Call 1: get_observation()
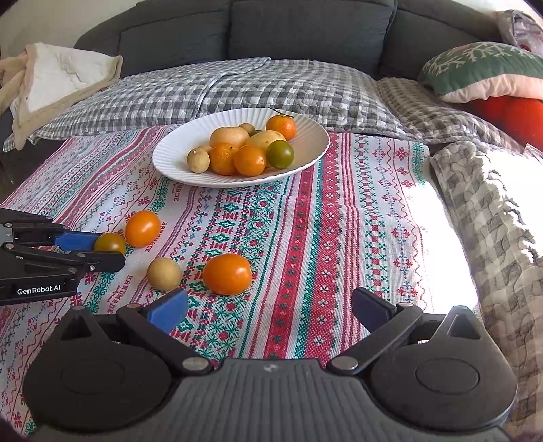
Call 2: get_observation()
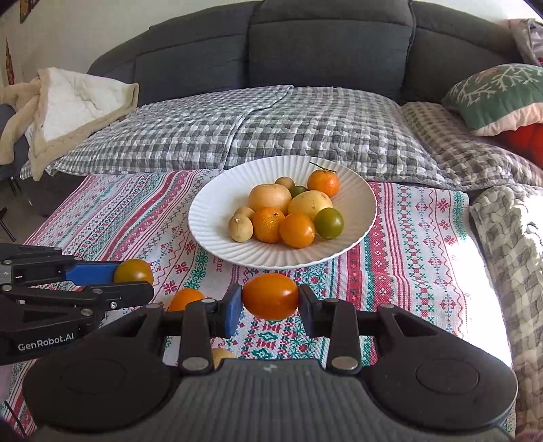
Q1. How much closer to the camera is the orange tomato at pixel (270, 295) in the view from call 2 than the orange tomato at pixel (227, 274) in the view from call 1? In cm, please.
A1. 4.4 cm

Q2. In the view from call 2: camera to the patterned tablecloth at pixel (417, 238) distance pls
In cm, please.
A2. around 25.6 cm

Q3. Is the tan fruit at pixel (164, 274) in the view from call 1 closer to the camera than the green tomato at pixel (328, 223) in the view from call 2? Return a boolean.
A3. true

